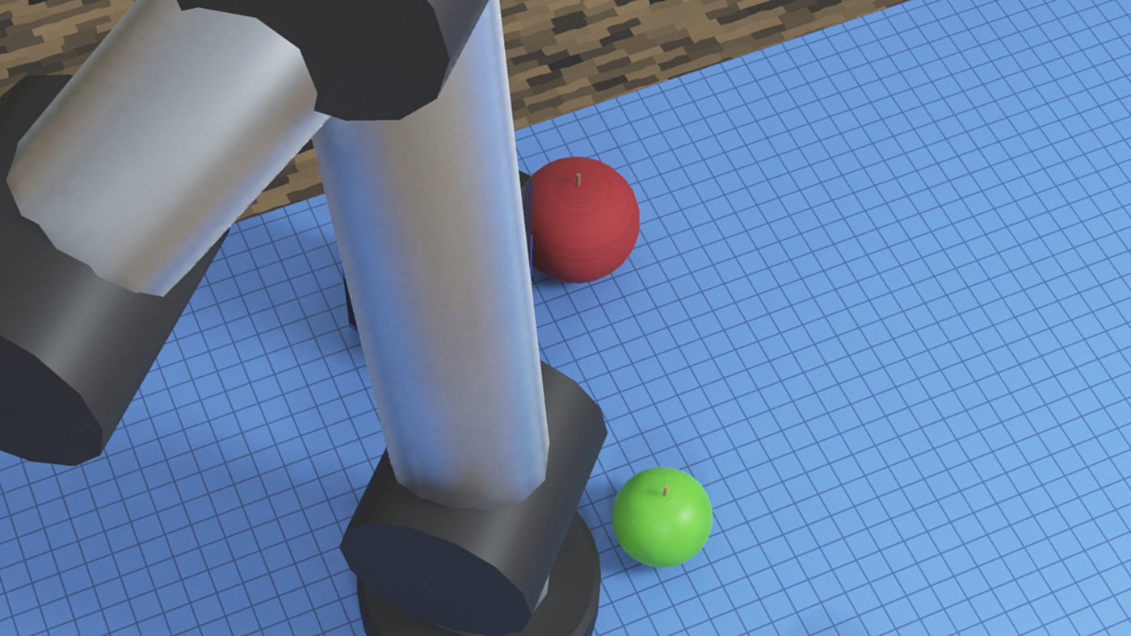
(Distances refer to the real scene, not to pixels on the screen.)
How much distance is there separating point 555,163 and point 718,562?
277mm

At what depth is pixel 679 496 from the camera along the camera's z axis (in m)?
1.161

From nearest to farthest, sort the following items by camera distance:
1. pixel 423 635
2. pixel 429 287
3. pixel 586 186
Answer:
pixel 429 287, pixel 423 635, pixel 586 186

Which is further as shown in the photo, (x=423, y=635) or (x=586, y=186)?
(x=586, y=186)

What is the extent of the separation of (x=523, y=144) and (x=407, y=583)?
1.361 feet

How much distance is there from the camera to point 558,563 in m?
1.157

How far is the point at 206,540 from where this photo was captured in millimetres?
1199

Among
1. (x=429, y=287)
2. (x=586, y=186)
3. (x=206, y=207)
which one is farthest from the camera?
(x=586, y=186)

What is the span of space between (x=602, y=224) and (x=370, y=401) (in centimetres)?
18.4

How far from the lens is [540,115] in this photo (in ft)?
8.451

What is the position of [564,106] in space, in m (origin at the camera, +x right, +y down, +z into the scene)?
(-0.002, -0.275, 2.585)

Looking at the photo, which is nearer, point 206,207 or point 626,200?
point 206,207

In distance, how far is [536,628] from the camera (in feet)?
3.720

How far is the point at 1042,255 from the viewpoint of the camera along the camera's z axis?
52.32 inches

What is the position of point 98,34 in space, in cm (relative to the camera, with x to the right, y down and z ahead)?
(-61.9, -37.7, 263.6)

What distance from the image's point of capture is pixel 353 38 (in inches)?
27.24

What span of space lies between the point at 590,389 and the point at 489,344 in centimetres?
37.2

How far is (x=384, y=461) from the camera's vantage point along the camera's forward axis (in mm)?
1045

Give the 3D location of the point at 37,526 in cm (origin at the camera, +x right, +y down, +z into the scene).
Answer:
(-31.9, 12.6, 120.1)

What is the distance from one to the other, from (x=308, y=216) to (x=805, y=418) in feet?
1.177

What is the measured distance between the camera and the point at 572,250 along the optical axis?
1254mm

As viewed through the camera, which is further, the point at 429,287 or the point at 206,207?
the point at 429,287

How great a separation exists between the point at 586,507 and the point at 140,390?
0.960ft
